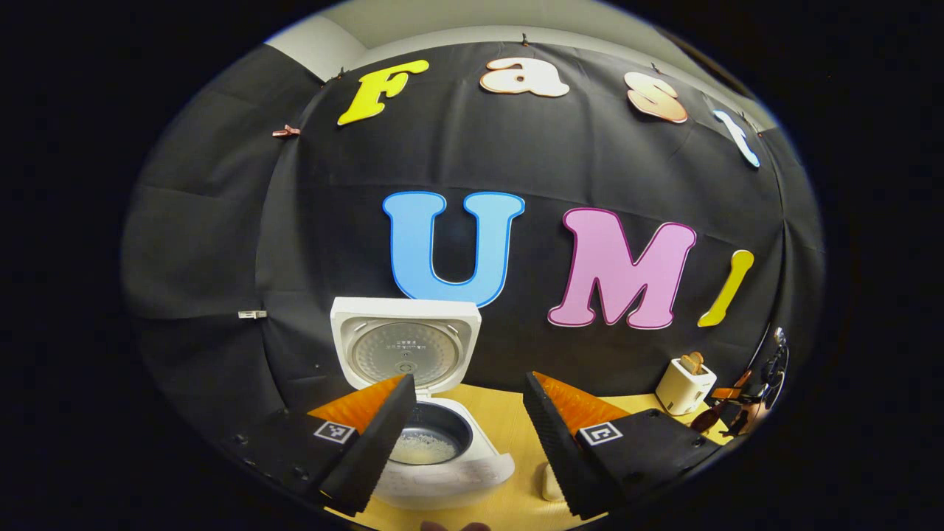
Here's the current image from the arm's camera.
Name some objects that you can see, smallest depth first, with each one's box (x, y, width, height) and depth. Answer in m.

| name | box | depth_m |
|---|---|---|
| pink letter M | [548, 208, 148, 121] | 0.463 |
| blue letter U | [383, 191, 141, 117] | 0.537 |

